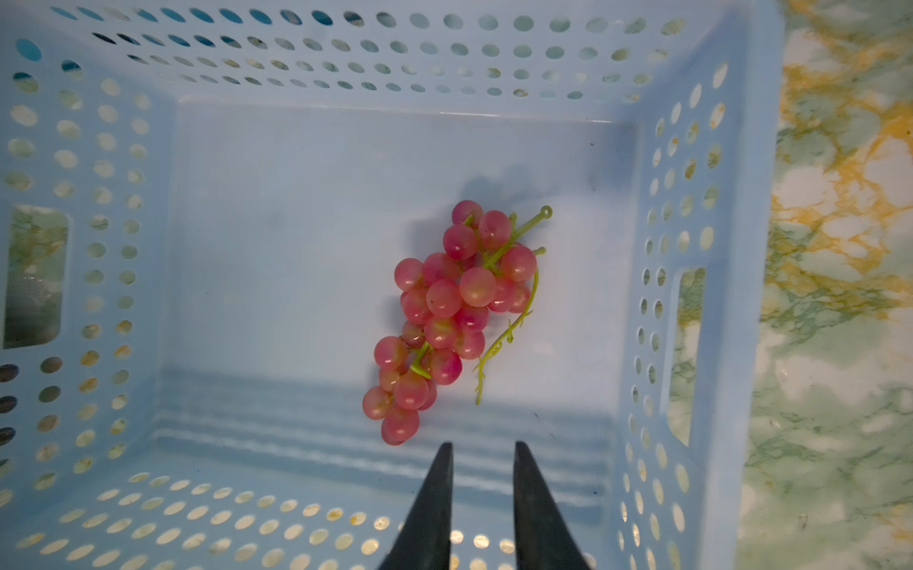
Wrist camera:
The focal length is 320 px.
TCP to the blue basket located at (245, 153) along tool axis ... 163 millimeters
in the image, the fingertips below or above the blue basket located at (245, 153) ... below
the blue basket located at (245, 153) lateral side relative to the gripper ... left
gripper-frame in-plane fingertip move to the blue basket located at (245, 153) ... 157 millimeters left and 63 millimeters up
